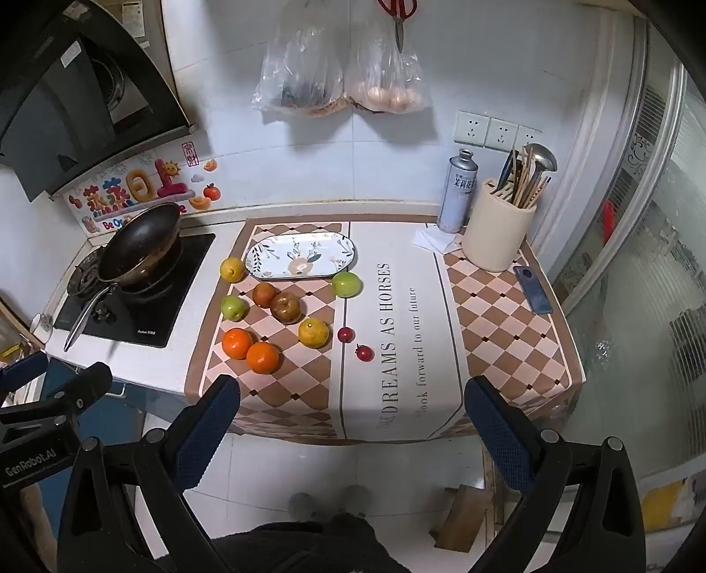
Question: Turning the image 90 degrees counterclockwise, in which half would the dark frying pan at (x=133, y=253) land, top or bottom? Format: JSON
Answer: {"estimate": "bottom"}

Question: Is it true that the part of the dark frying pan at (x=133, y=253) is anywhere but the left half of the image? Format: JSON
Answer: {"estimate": "no"}

